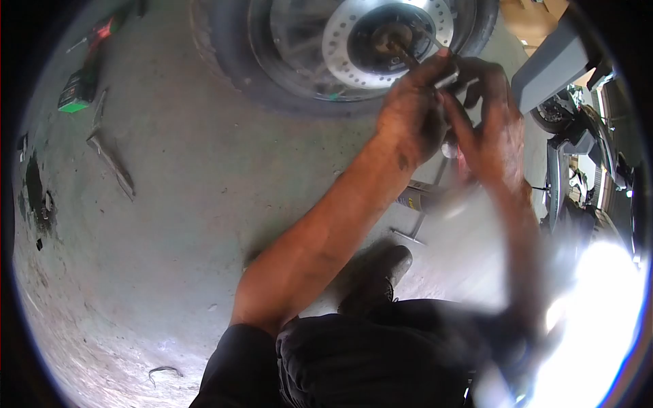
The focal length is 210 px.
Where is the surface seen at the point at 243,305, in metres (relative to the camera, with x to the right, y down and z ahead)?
(-0.093, 0.101, 0.197)

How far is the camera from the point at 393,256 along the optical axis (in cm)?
56.4

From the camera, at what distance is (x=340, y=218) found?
19.0 cm

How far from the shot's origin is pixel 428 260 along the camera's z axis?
689mm

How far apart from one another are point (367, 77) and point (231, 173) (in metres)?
0.302

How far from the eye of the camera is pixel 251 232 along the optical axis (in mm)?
428

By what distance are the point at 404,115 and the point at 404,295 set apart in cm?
71.7

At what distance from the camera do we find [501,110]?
0.358ft

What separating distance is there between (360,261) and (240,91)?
1.673 ft

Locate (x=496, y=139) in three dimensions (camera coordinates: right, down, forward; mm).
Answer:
(142, -62, 126)

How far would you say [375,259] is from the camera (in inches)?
22.48

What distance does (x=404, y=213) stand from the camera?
61.3cm

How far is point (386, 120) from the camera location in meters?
0.169

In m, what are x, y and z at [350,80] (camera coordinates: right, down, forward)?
(0.029, -0.176, 0.238)

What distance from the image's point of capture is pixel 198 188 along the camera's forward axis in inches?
13.98

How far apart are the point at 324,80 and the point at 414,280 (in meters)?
0.707
